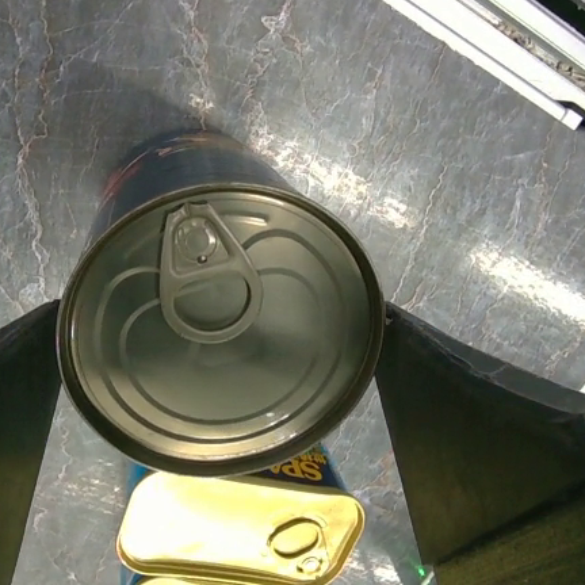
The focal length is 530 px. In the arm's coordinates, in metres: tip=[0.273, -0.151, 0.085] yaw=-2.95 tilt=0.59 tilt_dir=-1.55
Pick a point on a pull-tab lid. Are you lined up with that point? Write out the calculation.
Pull-tab lid: at (221, 328)
Going straight down, the gripper lands at: (216, 321)
Error right in the picture ≈ -0.001 m
Error up in the picture ≈ 0.009 m
Picture right, in the arm's axes = (cos(yaw), sin(yaw)) = (cos(-2.95), sin(-2.95)) = (-0.982, -0.190)
Picture up, in the arm's axes = (-sin(yaw), cos(yaw)) = (0.190, -0.982)
Move = error right × picture right + error up × picture up = -0.001 × (-0.982, -0.190) + 0.009 × (0.190, -0.982) = (0.003, -0.009) m
Target = tip + move = (0.273, -0.151) + (0.003, -0.009) = (0.276, -0.160) m
Length of the move = √(0.003² + (-0.009)²) = 0.009 m
Lined up (within 0.02 m)? 0.009 < 0.02, so yes
